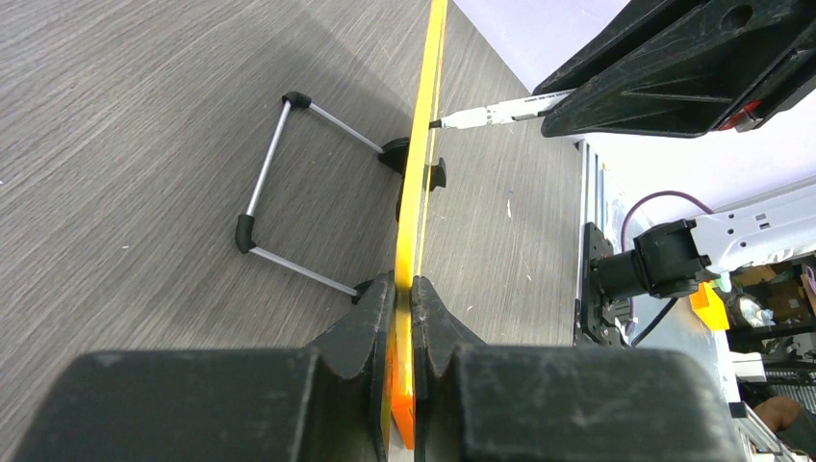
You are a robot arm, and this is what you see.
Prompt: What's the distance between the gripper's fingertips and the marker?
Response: roughly 4.1 in

